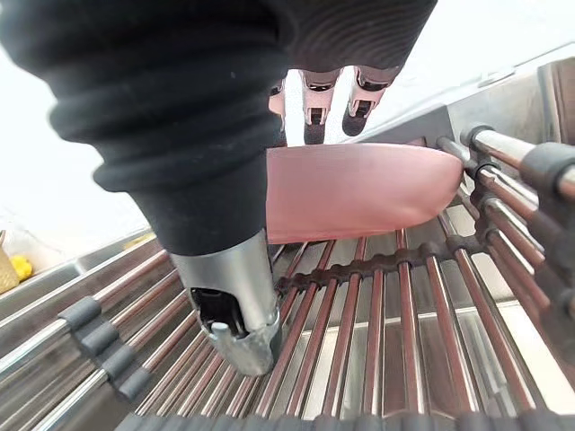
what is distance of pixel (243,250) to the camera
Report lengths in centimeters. 5.8 cm
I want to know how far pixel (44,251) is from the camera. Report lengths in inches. 28.9 in
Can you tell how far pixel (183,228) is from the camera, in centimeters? 5.2 cm
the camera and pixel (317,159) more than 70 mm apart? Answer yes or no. yes
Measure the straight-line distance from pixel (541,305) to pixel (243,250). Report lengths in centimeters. 8.2 cm
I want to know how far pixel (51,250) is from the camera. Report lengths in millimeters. 721 mm
